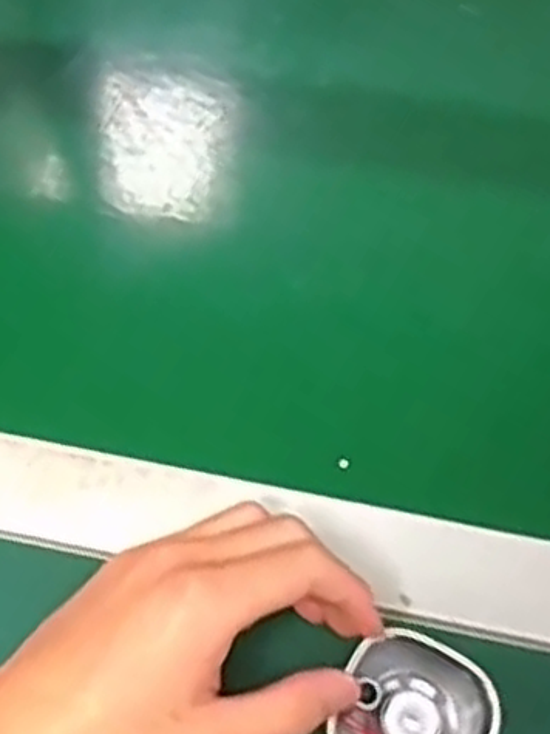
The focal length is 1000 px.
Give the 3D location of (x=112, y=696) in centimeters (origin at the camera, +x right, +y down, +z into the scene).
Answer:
(-5.2, 10.3, 32.2)

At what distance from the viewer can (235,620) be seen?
13.07 inches

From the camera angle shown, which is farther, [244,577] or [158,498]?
[158,498]

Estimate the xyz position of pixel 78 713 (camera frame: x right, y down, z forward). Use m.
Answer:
(-0.062, 0.108, 0.321)

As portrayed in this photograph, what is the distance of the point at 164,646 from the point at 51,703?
40 mm

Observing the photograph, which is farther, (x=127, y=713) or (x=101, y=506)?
(x=101, y=506)

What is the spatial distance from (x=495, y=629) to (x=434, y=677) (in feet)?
0.101

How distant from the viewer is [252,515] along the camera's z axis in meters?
0.378

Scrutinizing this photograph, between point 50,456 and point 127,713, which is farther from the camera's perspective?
point 50,456

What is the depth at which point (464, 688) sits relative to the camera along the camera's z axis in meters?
0.377

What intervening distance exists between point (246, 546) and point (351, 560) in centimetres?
6.4

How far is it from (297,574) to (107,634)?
0.065 metres

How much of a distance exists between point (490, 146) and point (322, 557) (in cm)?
31.4

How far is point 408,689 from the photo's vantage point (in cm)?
37.6

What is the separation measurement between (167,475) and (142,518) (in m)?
0.021

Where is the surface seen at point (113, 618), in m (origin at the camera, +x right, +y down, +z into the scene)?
(-0.053, 0.082, 0.336)

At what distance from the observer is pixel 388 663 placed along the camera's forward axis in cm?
38.5

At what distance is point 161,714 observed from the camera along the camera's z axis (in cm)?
32.3

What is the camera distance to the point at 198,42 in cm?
56.4

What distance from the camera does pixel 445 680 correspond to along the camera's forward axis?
379 mm

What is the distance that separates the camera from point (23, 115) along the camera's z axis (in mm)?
523
